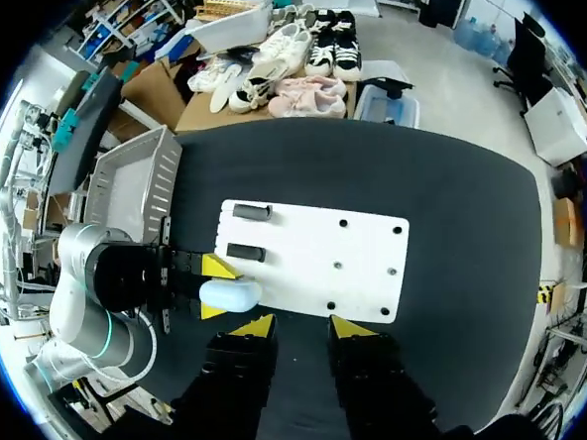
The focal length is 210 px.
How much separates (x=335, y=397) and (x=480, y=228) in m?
0.387

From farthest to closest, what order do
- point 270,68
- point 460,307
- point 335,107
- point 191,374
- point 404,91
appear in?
point 404,91 > point 270,68 > point 335,107 > point 191,374 > point 460,307

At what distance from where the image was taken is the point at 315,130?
1.114 ft

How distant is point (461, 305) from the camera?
0.238 meters

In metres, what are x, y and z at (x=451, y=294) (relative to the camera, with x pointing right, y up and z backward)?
(0.251, -0.114, -0.246)

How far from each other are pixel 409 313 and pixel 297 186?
264 millimetres

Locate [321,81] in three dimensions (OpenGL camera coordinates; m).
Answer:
(0.084, 0.450, -0.565)

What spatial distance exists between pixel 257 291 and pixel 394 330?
230mm

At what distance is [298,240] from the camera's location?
304mm

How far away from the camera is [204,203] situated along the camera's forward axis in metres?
0.361

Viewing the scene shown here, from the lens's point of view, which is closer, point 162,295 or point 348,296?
point 162,295

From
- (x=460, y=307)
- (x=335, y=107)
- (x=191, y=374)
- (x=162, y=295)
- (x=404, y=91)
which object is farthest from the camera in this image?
(x=404, y=91)

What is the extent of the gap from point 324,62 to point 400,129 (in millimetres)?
504

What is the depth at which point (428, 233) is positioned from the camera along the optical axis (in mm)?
272

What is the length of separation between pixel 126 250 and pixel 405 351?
399mm

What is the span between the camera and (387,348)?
0.073 metres

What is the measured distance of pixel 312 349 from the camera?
28.1 cm

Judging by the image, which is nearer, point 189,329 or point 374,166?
point 374,166

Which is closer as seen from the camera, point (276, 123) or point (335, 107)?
point (276, 123)

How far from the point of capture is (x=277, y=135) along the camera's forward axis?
353mm

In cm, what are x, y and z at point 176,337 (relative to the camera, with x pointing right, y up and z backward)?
(-24.5, -23.5, -33.3)

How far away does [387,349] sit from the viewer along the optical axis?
0.072 m

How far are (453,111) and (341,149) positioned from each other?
1420 millimetres
